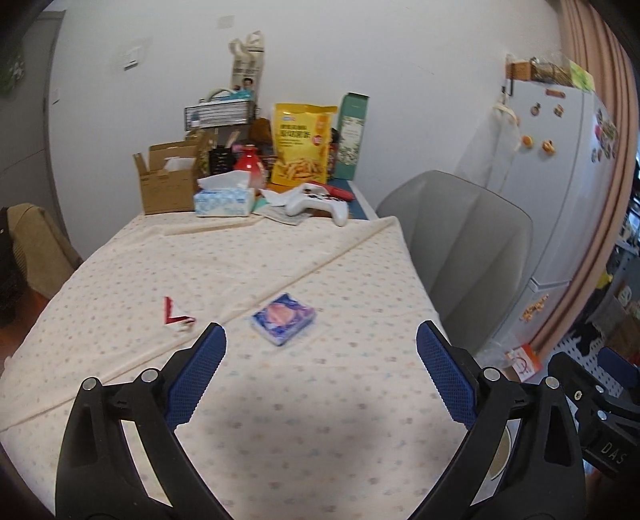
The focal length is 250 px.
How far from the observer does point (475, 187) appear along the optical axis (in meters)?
0.584

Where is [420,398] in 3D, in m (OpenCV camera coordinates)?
(0.117, 0.164, 0.233)

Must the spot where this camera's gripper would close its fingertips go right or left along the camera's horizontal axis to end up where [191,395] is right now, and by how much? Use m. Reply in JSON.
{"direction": "left", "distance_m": 0.046}

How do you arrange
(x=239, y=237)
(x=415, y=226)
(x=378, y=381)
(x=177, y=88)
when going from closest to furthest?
(x=378, y=381)
(x=239, y=237)
(x=415, y=226)
(x=177, y=88)

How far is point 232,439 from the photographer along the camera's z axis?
0.583 ft

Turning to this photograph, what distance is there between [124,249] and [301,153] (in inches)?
23.26

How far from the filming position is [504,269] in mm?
445

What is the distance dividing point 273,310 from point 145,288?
9.00 inches

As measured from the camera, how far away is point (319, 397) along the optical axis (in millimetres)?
233

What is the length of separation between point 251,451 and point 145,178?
0.637 m

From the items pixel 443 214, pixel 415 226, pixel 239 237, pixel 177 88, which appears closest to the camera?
pixel 239 237

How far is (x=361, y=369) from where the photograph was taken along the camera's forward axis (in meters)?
0.268

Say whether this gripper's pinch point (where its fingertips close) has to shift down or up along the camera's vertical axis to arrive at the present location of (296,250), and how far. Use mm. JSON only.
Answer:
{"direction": "up", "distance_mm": 45}

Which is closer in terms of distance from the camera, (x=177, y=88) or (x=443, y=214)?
(x=443, y=214)

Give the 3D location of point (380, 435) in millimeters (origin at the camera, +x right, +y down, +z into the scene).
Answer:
(62, 182, 195)

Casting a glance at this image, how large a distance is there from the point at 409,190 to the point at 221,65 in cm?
88.0

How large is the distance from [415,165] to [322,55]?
2.063ft

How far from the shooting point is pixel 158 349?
24.1 centimetres

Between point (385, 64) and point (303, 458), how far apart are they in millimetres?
1173

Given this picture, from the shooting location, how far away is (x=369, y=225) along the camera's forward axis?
53.7 centimetres

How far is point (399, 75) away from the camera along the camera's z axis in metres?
0.784

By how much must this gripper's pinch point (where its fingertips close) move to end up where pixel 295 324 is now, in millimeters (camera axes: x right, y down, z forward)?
(-29, 49, 164)

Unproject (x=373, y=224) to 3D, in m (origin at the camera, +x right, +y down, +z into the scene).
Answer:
(0.120, -0.071, 0.545)

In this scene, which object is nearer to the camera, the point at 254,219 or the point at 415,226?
the point at 254,219

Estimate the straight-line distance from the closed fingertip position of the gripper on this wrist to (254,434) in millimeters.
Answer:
162

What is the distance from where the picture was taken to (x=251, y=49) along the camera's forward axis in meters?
0.658
